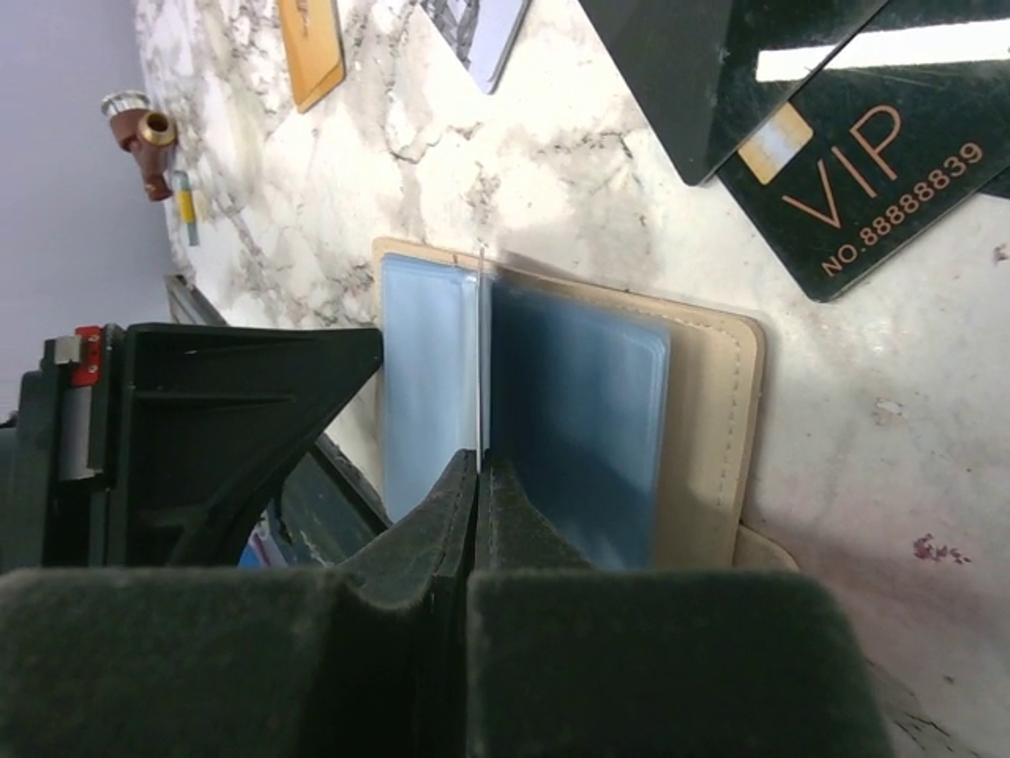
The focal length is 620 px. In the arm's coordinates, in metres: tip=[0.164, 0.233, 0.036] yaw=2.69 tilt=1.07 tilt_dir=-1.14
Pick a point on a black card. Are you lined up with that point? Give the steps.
Black card: at (685, 56)
Spot straight below the gripper: (548, 446)
Gap right in the image ≈ 0.036 m
Gap up in the image ≈ 0.085 m
Image right, in the arm's axes = (cos(yaw), sin(yaw)) = (cos(2.69), sin(2.69)) = (-0.900, 0.436)
Image up, in the arm's axes = (-sin(yaw), cos(yaw)) = (-0.436, -0.900)
Move = gap right × image right + gap up × image up = 0.036 × (-0.900, 0.436) + 0.085 × (-0.436, -0.900) = (-0.069, -0.061) m
Goal = tip + move = (0.164, 0.233) + (-0.069, -0.061) = (0.095, 0.172) m
Distance to move = √((-0.069)² + (-0.061)²) = 0.092 m
Lined up (within 0.02 m)? 0.092 ≥ 0.02, so no
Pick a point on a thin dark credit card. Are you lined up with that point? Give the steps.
Thin dark credit card: at (895, 133)
Spot straight below the gripper: (548, 446)
Gap right in the image ≈ 0.073 m
Gap up in the image ≈ 0.069 m
Image right, in the arm's axes = (cos(yaw), sin(yaw)) = (cos(2.69), sin(2.69)) = (-0.900, 0.436)
Image up, in the arm's axes = (-sin(yaw), cos(yaw)) = (-0.436, -0.900)
Move = gap right × image right + gap up × image up = 0.073 × (-0.900, 0.436) + 0.069 × (-0.436, -0.900) = (-0.096, -0.030) m
Goal = tip + move = (0.164, 0.233) + (-0.096, -0.030) = (0.068, 0.203) m
Distance to move = √((-0.096)² + (-0.030)²) = 0.101 m
Lined up (within 0.02 m)? 0.101 ≥ 0.02, so no
